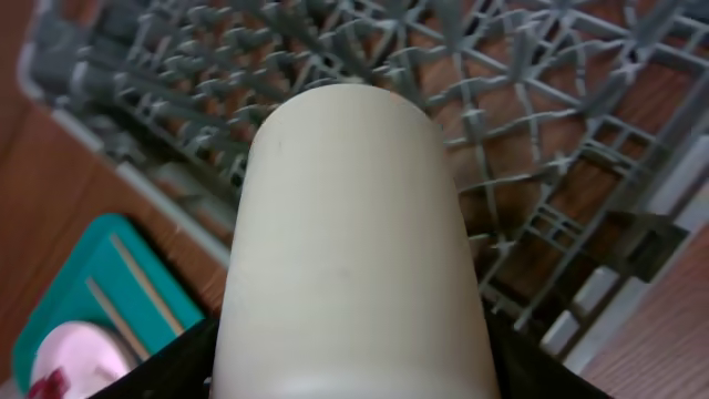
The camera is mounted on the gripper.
point 506,371 depth value (centimeters) = 7.2
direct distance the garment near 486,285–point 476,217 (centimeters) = Not in this picture.
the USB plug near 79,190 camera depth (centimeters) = Not in frame.
cup visible = Yes.
